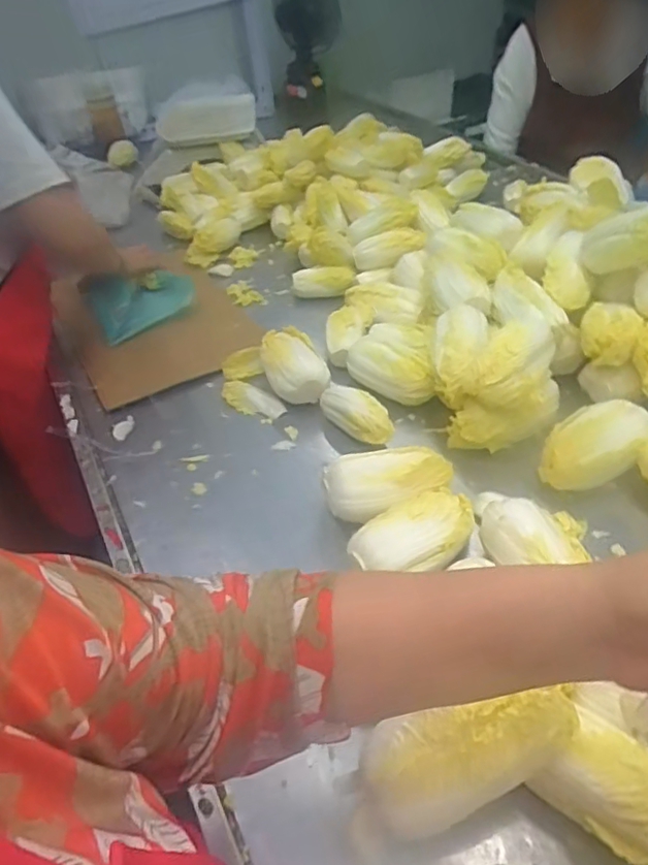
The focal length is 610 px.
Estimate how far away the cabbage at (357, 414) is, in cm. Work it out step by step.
Opposite edges: (324, 390), (391, 437)
True size ~ 10.5 cm
Size in pixels = sqrt((391 - 324)**2 + (437 - 390)**2) = 82 px
Depth = focal length * true size / size in pixels = 610 * 10.5 / 82 = 78.1 cm
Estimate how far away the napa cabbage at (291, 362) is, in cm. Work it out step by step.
Opposite edges: (295, 329), (295, 405)
True size ~ 10.6 cm
Size in pixels = 405 - 329 = 76 px
Depth = focal length * true size / size in pixels = 610 * 10.6 / 76 = 85.1 cm
